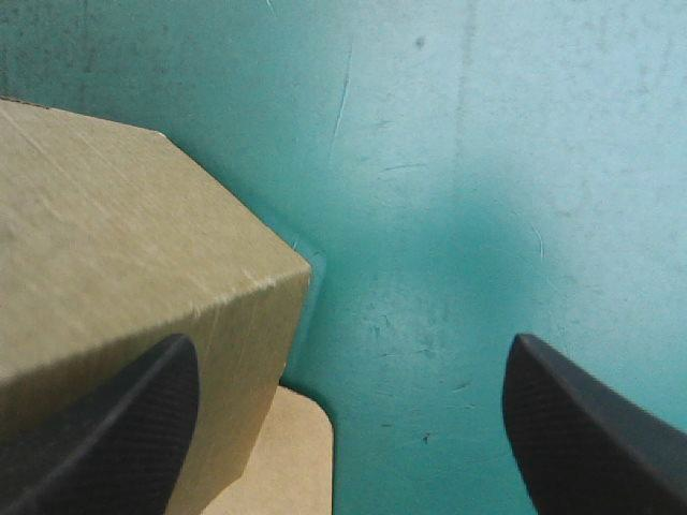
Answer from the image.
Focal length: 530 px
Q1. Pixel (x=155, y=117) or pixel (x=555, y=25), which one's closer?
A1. Should be pixel (x=555, y=25).

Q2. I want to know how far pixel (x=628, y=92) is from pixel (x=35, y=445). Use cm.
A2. Looks like 23.0 cm.

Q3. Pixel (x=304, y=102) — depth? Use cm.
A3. 25.2 cm, roughly.

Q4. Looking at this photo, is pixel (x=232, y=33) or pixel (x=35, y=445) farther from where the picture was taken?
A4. Pixel (x=232, y=33) is farther.

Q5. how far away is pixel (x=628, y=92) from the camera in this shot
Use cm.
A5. About 21.7 cm from the camera.

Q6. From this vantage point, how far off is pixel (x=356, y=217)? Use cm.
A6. 25.1 cm, roughly.

